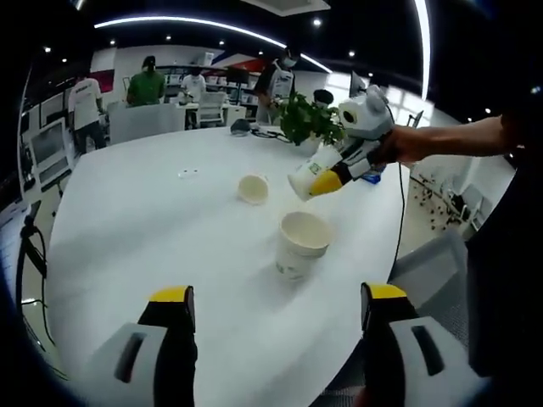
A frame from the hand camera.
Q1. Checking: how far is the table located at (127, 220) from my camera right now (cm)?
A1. 29.2

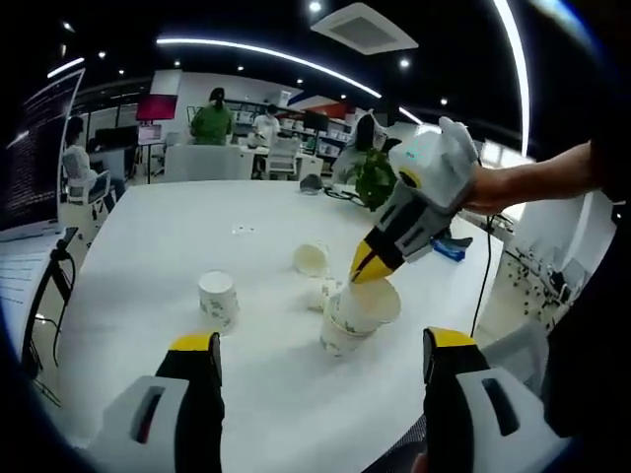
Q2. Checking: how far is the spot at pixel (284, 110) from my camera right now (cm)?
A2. 404.7

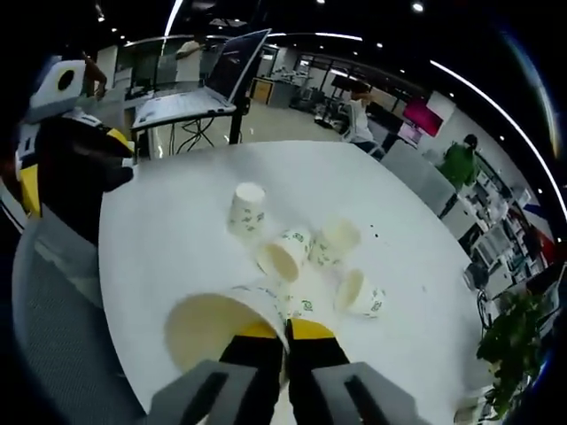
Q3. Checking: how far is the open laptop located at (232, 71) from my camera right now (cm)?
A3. 36.1

